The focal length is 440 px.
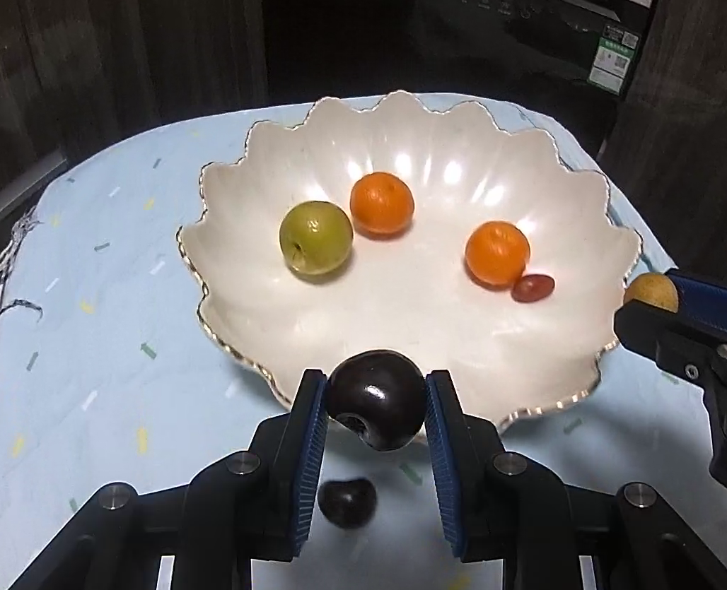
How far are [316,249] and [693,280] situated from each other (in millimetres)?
206

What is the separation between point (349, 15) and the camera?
0.55 m

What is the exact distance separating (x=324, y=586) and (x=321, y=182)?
10.95 inches

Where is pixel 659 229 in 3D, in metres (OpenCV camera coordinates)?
(0.421, -0.087, 0.508)

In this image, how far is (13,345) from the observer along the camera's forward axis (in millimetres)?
240

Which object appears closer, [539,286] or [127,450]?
[127,450]

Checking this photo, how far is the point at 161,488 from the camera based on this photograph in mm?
202

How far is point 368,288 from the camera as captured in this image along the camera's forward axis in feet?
0.94

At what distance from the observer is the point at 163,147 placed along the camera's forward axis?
0.39 m

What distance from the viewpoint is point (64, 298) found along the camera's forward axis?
27.2 cm

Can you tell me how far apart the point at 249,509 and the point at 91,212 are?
360mm

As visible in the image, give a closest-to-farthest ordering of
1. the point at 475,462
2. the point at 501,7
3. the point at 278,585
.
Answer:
1. the point at 475,462
2. the point at 278,585
3. the point at 501,7

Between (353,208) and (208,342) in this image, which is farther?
(353,208)

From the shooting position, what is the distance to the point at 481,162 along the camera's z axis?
0.33 m

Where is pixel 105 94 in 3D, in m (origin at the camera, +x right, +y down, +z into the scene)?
(-0.381, -0.287, 0.503)

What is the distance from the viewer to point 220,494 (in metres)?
0.07

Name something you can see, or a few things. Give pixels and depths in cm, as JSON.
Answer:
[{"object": "pale blue cloth", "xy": [97, 301], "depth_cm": 27.4}, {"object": "small red fruit", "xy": [533, 287], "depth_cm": 27.1}, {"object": "white scalloped bowl", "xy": [585, 357], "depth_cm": 20.7}, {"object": "dark plum", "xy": [376, 408], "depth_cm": 10.8}, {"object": "green fruit", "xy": [315, 240], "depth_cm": 26.2}, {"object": "orange", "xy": [382, 203], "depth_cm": 29.3}]

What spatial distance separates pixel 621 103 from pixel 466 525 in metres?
0.55
